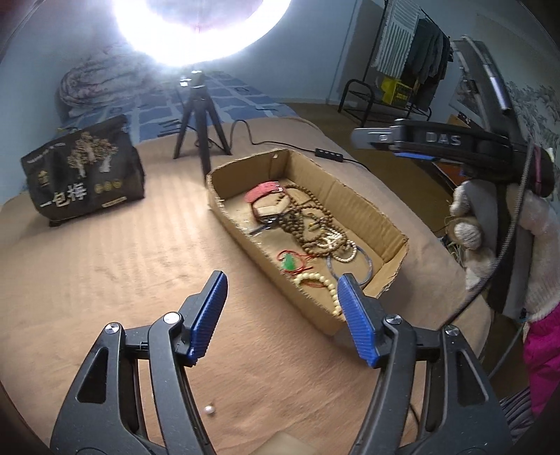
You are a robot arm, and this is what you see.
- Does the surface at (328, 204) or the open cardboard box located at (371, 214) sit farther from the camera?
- Between the surface at (328, 204) and the open cardboard box located at (371, 214), the greater distance from the camera belongs to the surface at (328, 204).
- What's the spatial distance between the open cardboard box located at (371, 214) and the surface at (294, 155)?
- The real-world distance between the open cardboard box located at (371, 214) and the surface at (294, 155) is approximately 16.5 centimetres.
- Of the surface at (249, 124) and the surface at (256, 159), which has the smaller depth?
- Depth-wise, of the surface at (249, 124) and the surface at (256, 159), the nearer is the surface at (256, 159).
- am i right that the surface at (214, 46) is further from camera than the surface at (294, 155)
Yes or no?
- No
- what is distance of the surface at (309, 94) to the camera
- The surface at (309, 94) sits 180.7 centimetres from the camera.
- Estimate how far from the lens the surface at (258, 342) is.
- The surface at (258, 342) sits 20.8 centimetres from the camera.
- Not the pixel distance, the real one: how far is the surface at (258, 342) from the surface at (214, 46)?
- A string stretched from the surface at (258, 342) to the surface at (214, 46) would measure 40.0 centimetres.
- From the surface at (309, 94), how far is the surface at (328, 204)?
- The real-world distance between the surface at (309, 94) and the surface at (328, 204) is approximately 188.9 centimetres.
